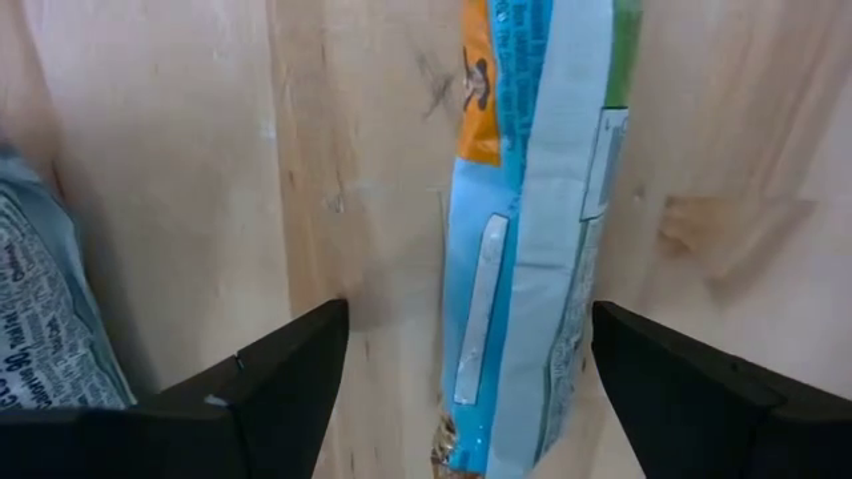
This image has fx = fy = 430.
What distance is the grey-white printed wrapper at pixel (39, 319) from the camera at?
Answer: 97mm
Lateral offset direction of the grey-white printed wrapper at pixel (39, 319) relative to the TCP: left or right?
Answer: Left
